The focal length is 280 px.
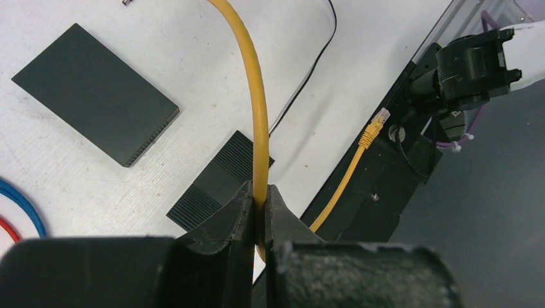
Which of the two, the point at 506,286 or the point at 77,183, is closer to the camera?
the point at 77,183

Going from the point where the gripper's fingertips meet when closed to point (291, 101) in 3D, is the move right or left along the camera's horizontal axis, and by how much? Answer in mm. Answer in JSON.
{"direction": "right", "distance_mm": 35}

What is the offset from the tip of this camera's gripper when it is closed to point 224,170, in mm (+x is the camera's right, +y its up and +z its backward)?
(-54, 0, -208)

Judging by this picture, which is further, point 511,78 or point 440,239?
point 440,239

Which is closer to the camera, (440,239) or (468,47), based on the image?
(468,47)

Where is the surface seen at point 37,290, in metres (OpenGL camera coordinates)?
(-0.025, -0.014, -0.030)

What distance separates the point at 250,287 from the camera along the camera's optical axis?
0.349 feet

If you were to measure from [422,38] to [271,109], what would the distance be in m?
0.30

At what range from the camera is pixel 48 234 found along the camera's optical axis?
13.07 inches

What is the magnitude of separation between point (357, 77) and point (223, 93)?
0.21 metres

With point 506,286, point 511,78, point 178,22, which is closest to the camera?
point 511,78

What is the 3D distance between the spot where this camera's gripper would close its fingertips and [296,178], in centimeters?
25.8

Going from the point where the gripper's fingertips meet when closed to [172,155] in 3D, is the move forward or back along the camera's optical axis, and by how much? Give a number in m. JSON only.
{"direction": "forward", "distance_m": 0.221}

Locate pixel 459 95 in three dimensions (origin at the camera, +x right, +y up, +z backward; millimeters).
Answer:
(227, 75, -331)

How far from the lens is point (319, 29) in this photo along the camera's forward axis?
43.2 cm

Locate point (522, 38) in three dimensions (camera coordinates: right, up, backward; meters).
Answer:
(0.268, 0.127, -0.294)

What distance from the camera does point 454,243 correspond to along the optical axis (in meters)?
0.45

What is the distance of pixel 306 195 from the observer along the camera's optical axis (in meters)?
0.40

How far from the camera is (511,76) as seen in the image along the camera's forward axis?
0.980 ft

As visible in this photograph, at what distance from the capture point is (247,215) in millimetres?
99

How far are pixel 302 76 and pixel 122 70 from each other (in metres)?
0.24

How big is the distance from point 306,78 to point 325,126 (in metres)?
0.08

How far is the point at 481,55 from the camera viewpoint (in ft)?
1.03

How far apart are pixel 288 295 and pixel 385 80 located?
1.575 feet

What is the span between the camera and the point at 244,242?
3.42 inches

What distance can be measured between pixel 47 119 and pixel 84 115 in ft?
0.19

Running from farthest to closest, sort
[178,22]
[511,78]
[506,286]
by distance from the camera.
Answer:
[506,286]
[178,22]
[511,78]
